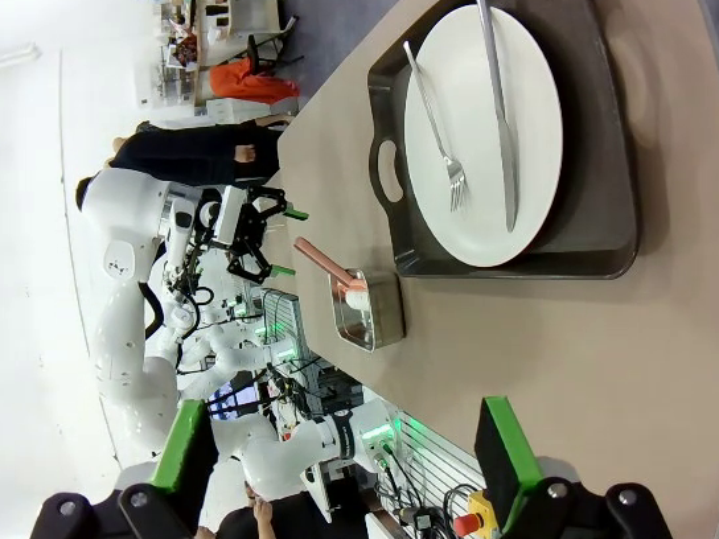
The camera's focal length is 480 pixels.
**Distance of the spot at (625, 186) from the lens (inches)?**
12.4 inches

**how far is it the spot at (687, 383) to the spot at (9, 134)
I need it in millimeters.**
5643 millimeters

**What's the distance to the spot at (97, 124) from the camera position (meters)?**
4.402 meters

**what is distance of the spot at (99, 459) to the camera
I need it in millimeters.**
4099 millimeters

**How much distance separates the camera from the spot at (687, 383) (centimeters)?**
28.2 centimeters

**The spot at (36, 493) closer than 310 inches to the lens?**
Yes

